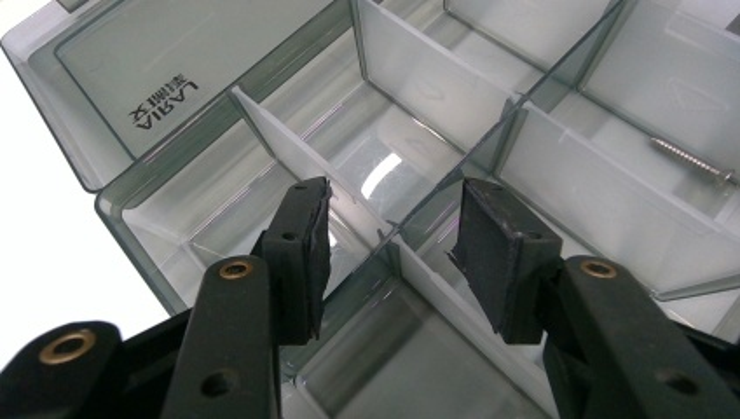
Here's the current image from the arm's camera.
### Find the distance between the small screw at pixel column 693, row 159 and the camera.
approximately 12.6 cm

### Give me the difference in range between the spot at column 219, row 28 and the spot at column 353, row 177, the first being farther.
approximately 3.4 cm

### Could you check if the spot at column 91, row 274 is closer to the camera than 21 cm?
yep

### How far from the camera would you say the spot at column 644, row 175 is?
approximately 12.7 cm

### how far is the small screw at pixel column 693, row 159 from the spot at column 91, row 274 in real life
approximately 21.5 cm

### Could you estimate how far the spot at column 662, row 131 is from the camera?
approximately 12.7 cm

